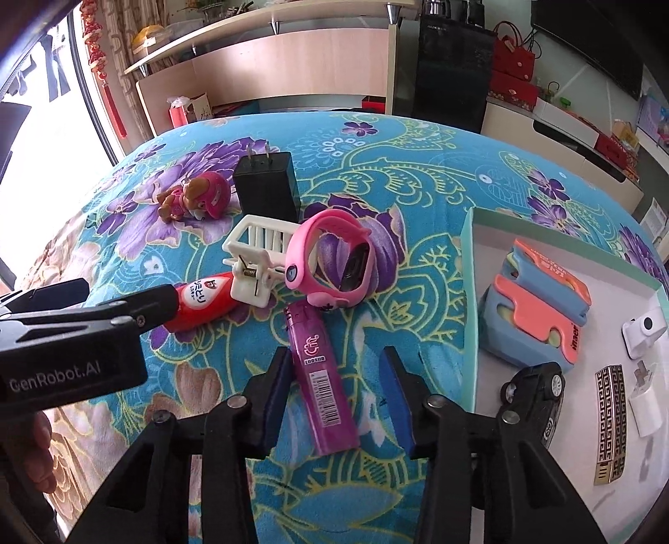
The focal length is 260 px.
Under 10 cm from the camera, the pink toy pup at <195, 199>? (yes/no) no
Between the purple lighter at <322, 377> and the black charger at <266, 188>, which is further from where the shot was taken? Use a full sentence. Seen from the camera, of the black charger at <266, 188> and the purple lighter at <322, 377> the further one is the black charger.
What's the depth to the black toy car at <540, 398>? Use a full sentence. The estimated depth of the black toy car at <540, 398> from the camera is 7.6 cm.
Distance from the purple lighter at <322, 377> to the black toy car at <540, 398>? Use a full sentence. In the real scene, the black toy car at <540, 398> and the purple lighter at <322, 377> are separated by 10.2 cm, point to point.
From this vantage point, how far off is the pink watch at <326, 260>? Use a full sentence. The image puts the pink watch at <326, 260> at a depth of 16.7 cm.
